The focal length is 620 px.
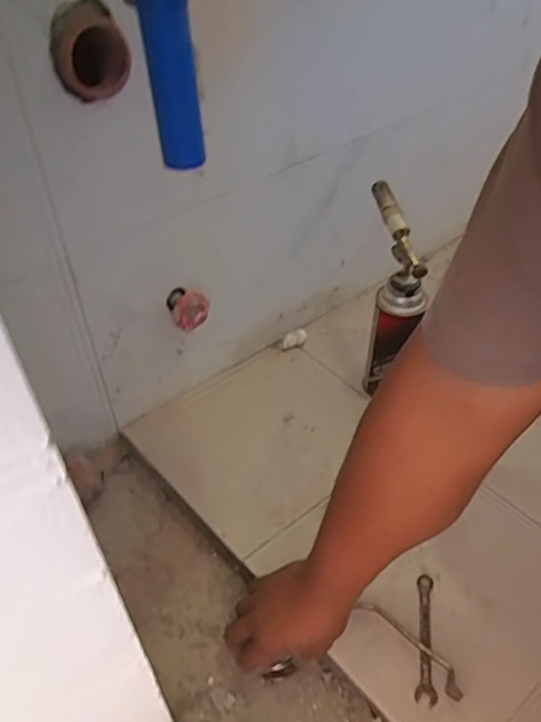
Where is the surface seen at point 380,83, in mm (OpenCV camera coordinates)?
(148, -371, 862)

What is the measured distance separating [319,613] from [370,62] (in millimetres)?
684

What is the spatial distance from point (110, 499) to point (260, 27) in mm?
569

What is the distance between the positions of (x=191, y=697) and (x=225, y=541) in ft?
0.556

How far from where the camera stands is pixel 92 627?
304mm

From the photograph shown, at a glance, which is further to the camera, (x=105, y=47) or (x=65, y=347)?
(x=65, y=347)

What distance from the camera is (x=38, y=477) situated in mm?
224

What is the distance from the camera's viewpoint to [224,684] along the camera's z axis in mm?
618

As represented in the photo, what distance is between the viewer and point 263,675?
24.35 inches

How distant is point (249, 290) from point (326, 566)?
471 mm

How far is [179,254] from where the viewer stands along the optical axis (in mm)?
741

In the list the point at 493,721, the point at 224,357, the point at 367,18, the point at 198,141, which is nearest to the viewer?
the point at 198,141

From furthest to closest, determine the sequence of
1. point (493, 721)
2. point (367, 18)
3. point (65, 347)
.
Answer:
point (367, 18), point (65, 347), point (493, 721)

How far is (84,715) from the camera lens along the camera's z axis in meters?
0.349

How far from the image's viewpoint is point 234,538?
71.0 centimetres

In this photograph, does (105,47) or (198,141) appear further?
(105,47)

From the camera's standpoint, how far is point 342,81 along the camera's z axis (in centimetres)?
81.3

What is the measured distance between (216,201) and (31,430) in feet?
1.864

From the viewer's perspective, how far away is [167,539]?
75.0cm

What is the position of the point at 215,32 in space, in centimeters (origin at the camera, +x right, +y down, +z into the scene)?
(-4.9, -29.2, 58.3)

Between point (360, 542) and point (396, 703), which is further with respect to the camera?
point (396, 703)

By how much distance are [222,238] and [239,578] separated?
414mm

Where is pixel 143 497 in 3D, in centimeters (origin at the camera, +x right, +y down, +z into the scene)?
(-16.4, 17.8, 79.6)
